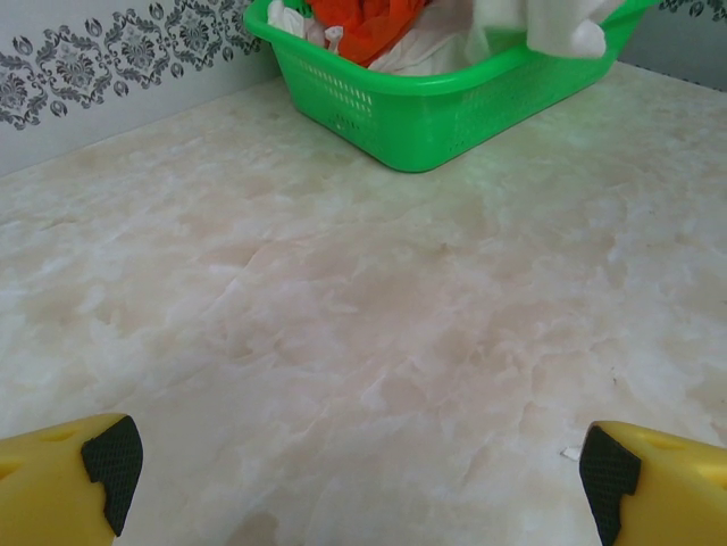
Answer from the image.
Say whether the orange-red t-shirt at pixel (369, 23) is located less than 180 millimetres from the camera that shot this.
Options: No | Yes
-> No
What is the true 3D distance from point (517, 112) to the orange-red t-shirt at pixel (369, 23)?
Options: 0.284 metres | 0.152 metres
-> 0.152 metres
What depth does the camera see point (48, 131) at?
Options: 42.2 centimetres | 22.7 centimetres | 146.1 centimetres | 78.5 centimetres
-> 42.2 centimetres
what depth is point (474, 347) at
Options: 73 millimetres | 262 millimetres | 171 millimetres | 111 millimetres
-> 262 millimetres
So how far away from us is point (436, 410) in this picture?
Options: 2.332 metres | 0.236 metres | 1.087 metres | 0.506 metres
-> 0.236 metres
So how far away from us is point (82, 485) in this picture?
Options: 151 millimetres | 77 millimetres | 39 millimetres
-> 77 millimetres
